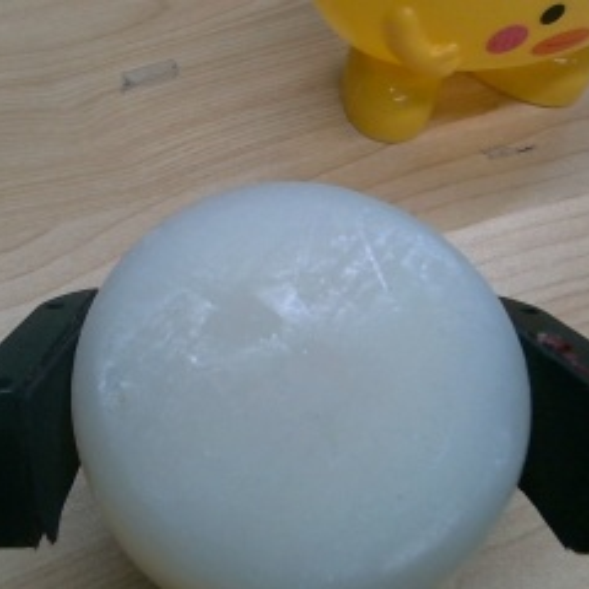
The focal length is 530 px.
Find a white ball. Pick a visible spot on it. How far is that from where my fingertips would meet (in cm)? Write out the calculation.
Where the fingertips would meet: at (276, 330), depth: about 11.4 cm
White ball: at (300, 401), depth: about 6.7 cm
Forward = object depth - fingertip depth = 6.7 - 11.4 = -4.7 cm
Right of the fingertips: about -0.1 cm
Down from the fingertips: about 0.6 cm
Distance = sqrt(forward^2 + right^2 + down^2) = sqrt((-4.7)^2 + (-0.1)^2 + 0.6^2) = 4.7 cm
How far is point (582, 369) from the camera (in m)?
0.072
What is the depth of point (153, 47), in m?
0.197
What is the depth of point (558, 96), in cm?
18.1
